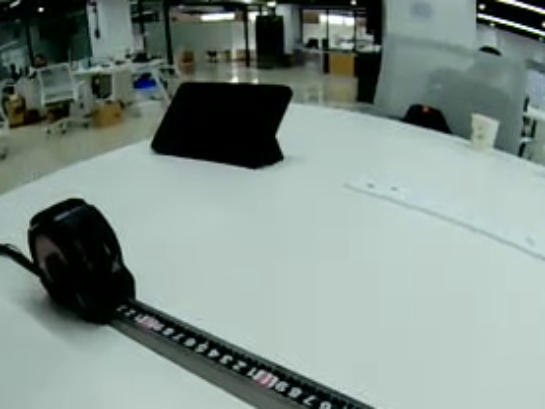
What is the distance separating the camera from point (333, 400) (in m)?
0.215

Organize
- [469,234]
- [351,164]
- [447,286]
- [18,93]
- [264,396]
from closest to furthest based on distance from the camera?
[264,396] < [447,286] < [469,234] < [351,164] < [18,93]

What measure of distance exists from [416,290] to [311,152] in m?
0.384

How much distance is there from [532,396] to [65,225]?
14.12 inches

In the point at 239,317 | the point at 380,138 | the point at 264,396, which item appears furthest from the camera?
the point at 380,138

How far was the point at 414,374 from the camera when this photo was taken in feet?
0.822

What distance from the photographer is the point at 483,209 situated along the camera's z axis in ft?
1.734

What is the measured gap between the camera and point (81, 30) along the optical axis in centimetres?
536.0

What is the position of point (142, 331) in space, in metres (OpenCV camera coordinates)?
(-0.090, 0.087, 0.268)

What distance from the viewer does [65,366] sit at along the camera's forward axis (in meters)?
0.240

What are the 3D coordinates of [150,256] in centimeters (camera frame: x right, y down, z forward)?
(-11.3, 4.7, 37.2)

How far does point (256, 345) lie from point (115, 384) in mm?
99

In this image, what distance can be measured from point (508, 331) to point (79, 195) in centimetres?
52.4

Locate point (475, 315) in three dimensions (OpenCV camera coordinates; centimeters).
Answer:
(17.4, 8.1, 31.4)

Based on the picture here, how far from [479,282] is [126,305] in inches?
12.50

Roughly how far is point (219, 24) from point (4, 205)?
5675 mm

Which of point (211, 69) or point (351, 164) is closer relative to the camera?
point (351, 164)

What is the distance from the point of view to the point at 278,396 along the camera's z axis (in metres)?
0.216

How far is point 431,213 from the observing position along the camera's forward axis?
0.497 metres

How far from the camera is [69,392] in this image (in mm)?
220

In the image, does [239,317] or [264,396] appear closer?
[264,396]

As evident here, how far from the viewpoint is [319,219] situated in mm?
454

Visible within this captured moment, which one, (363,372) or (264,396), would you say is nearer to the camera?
(264,396)
